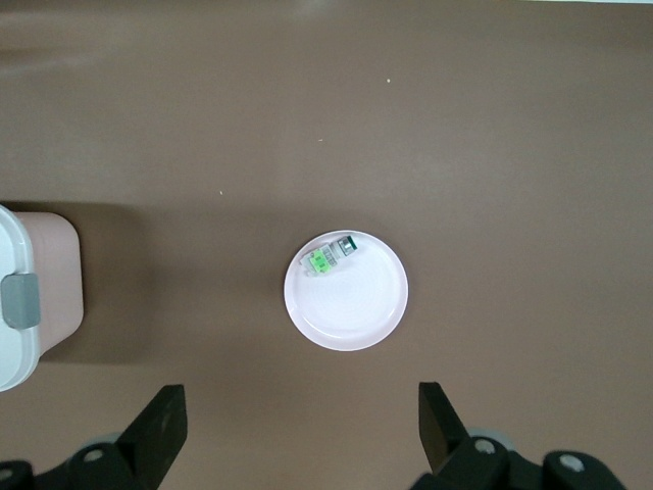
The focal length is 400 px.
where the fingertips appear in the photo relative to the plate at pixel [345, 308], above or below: below
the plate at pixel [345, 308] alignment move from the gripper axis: 4.1 cm to the right and 8.6 cm down
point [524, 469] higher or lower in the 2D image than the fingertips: lower
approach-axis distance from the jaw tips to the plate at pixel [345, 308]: 43.5 cm
